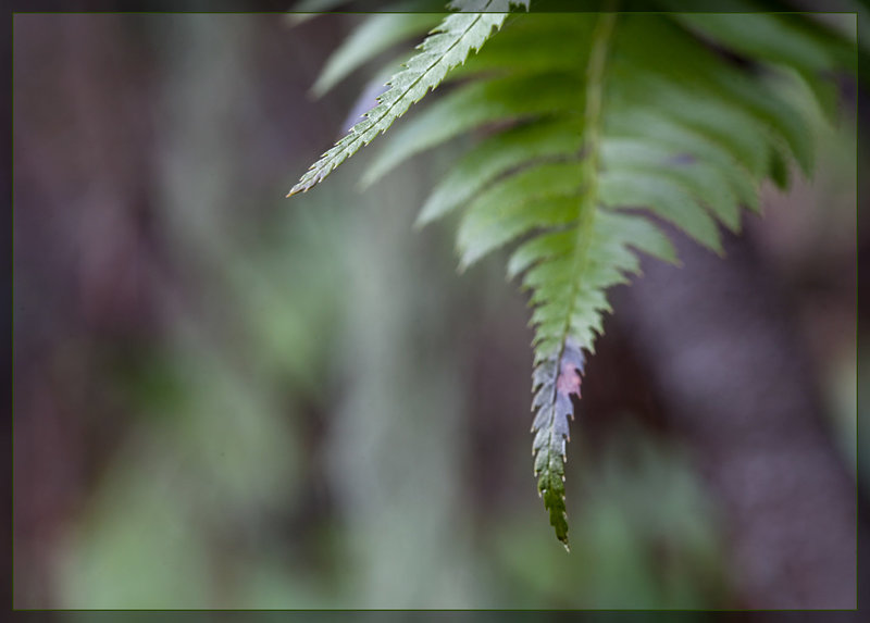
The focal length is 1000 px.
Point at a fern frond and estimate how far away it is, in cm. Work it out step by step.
Pixel: (603, 161)
Edges: (463, 265), (781, 17)
Size in the image = sqrt((781 - 463)^2 + (265 - 17)^2) = 403 px
Actual size ≈ 9.0 cm
Depth = focal length * actual size / size in the image = 1000 * 9.0 / 403 = 22.3 cm
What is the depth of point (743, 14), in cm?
23.1
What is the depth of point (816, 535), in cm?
32.1
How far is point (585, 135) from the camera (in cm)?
22.3
